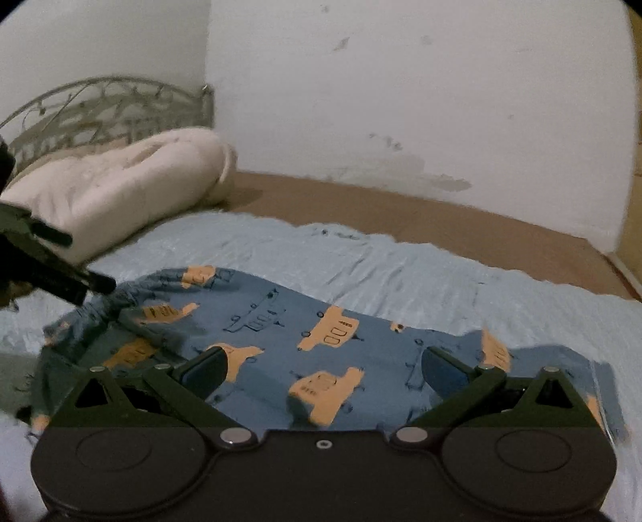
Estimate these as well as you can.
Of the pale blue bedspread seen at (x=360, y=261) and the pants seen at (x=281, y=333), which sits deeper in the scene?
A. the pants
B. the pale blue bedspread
B
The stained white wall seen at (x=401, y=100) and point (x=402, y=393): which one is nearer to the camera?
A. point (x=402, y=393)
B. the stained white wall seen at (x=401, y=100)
A
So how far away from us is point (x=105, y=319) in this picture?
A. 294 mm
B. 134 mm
A
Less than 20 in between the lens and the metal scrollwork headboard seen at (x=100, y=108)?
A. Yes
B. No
B
